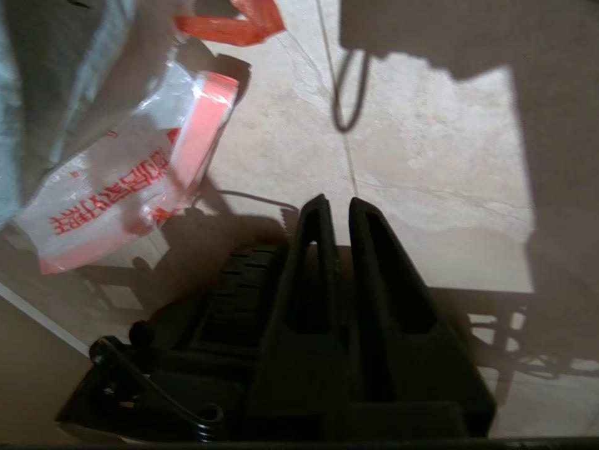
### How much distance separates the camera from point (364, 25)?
299 millimeters.

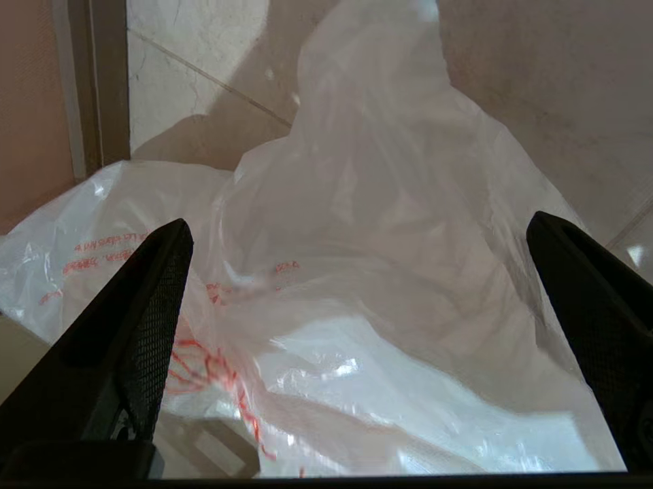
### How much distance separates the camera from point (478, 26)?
201 millimeters.

